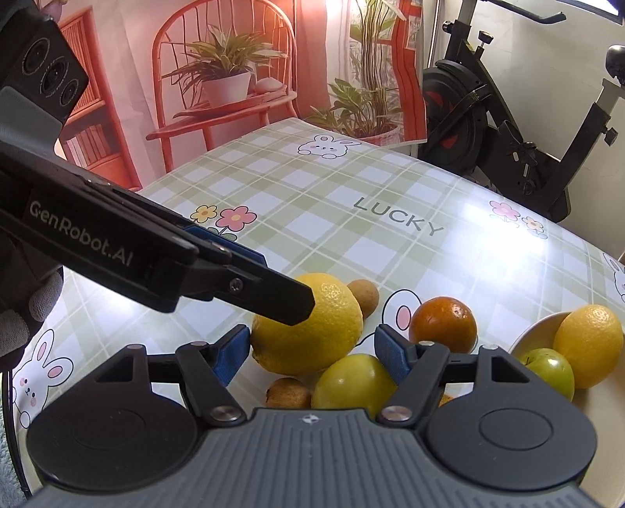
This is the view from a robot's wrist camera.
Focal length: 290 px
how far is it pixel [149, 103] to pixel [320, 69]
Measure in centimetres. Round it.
My estimate is 52 centimetres.
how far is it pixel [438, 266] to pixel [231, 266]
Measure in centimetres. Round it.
My estimate is 19 centimetres.
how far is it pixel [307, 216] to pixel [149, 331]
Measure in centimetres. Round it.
My estimate is 18 centimetres.
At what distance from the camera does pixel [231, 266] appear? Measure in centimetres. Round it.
10 centimetres from the camera.
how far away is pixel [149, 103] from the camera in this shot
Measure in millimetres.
Roughly 596 millimetres from the viewpoint.
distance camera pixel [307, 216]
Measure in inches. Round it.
Roughly 11 inches from the viewpoint.
